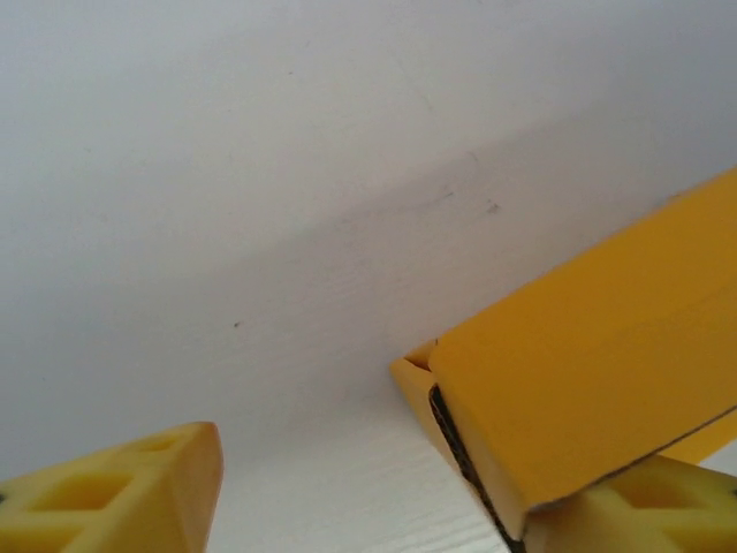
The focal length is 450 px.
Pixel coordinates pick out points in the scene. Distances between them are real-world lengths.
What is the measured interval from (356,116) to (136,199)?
0.111 m

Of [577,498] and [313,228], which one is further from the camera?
[313,228]

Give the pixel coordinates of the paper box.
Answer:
(587, 380)

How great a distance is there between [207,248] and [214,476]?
0.130 meters

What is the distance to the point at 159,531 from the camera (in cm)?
6.9

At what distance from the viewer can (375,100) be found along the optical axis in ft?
0.711

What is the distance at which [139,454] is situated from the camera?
0.249ft

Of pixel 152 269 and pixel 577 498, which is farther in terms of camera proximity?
pixel 152 269

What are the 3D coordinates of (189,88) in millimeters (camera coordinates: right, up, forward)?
(-86, 93, 221)

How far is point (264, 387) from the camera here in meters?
0.191

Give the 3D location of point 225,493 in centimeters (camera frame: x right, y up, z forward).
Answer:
(-5.7, -8.9, 18.3)

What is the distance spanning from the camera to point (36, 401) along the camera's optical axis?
193 mm

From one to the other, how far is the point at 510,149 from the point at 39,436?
24.3 centimetres

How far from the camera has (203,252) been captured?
20.4cm

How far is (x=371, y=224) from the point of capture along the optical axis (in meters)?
0.204

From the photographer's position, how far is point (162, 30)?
22.8 centimetres

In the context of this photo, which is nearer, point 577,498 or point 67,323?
point 577,498

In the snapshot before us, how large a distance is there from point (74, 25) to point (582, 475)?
292 mm
